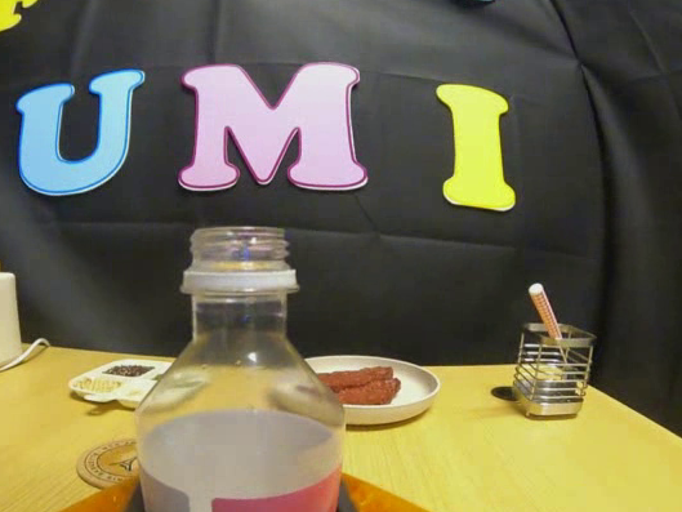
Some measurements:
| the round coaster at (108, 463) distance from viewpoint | 22.6 centimeters |
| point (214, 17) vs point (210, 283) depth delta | 63.4 centimeters |
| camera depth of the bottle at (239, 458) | 8.5 centimeters |
